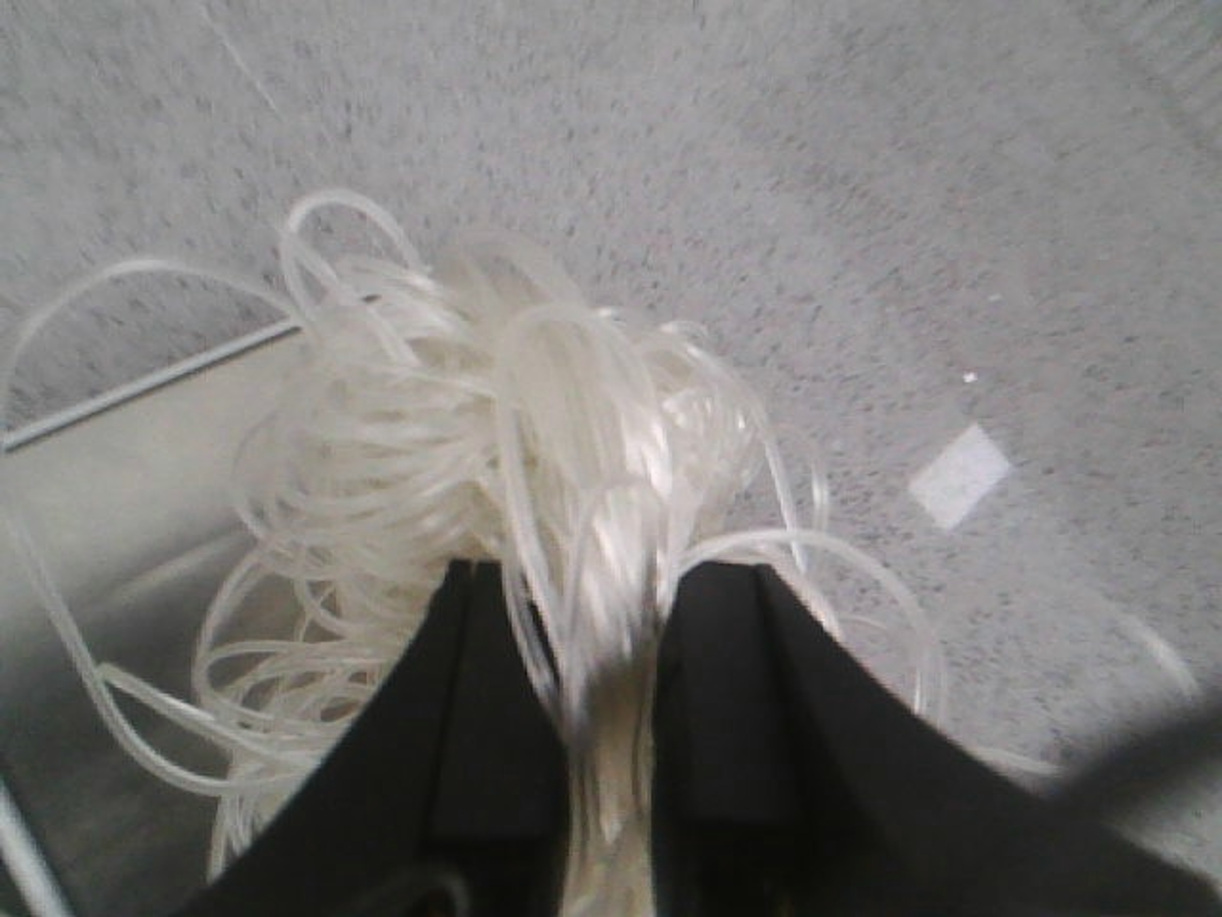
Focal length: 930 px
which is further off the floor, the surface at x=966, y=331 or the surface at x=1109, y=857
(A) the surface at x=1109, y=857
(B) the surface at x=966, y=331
A
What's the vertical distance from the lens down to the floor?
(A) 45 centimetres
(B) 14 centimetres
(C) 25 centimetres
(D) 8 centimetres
C
